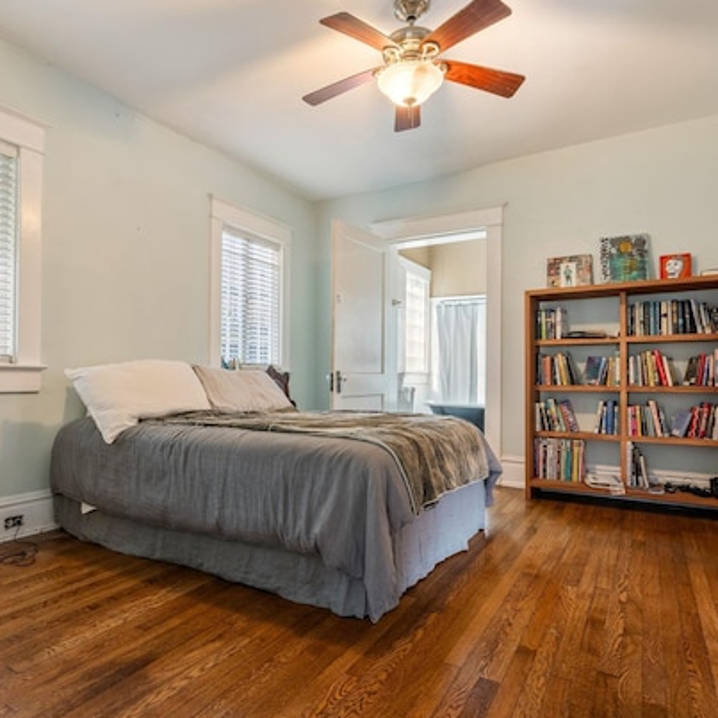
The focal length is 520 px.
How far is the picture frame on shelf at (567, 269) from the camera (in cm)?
396.9
